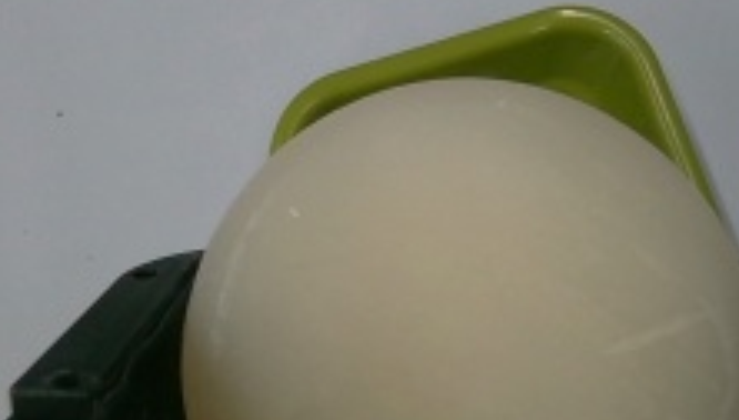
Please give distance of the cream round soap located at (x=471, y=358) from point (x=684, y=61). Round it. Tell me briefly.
Estimated: 16 cm.

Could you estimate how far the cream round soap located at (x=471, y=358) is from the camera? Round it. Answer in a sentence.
It's about 7 cm away.

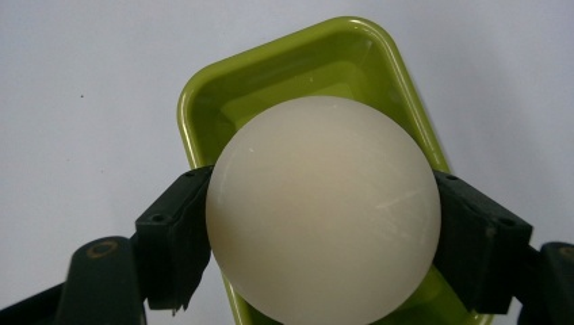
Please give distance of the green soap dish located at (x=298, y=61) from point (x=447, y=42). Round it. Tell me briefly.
Estimated: 8 cm.

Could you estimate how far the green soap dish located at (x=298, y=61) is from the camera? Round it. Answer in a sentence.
It's about 12 cm away.

